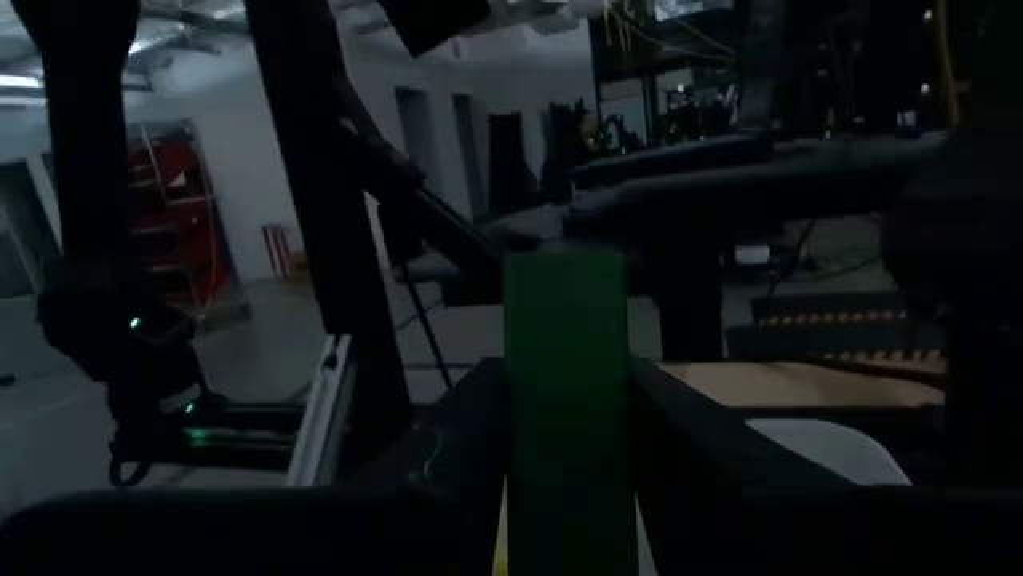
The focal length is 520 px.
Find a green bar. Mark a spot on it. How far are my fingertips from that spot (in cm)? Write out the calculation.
Where the fingertips would meet: at (566, 379), depth ≈ 10.9 cm
Green bar: at (566, 320), depth ≈ 9.1 cm
Ahead = object depth − fingertip depth = 9.1 − 10.9 = -1.8 cm
Right of the fingertips ≈ -0.2 cm
Down from the fingertips ≈ -1.3 cm
Distance = √(ahead² + right² + down²) = √((-1.8)² + (-0.2)² + (-1.3)²) = 2.2 cm
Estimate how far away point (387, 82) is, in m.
5.02
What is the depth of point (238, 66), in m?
4.34
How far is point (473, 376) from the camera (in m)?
0.09
